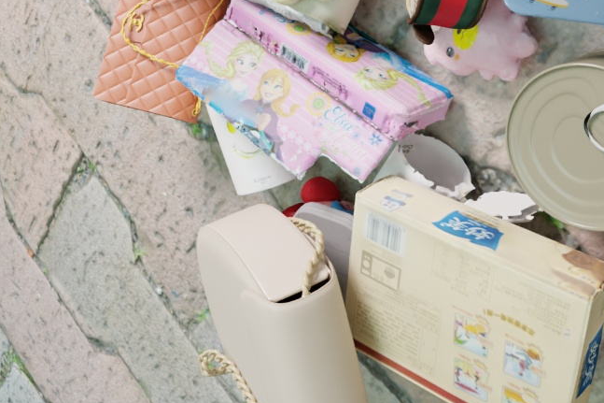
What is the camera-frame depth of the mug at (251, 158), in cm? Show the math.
Edge pixels: (206, 104), (296, 179)
Physical span across the view ≈ 12.1 cm
Span in the image = √((296 - 206)² + (179 - 104)²) = 117 px
Focal length ≈ 860 px
Distance from the camera = focal length × physical span / span in the image = 860 × 12.1 / 117 = 88.9 cm
